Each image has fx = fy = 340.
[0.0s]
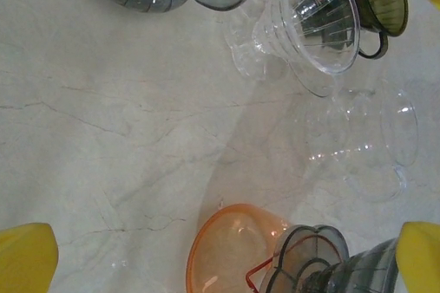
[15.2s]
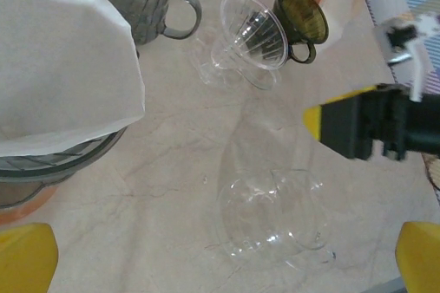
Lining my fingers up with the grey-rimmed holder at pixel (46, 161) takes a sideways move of 7 cm left.
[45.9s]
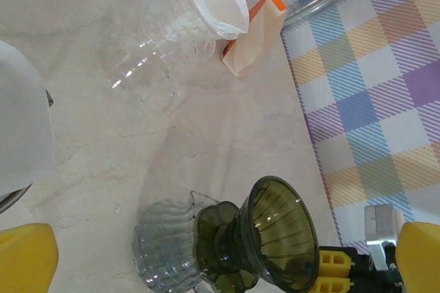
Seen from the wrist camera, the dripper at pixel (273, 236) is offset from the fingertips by 5 cm right.
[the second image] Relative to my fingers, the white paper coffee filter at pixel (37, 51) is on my left.
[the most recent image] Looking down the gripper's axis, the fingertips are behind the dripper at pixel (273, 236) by 19 cm.
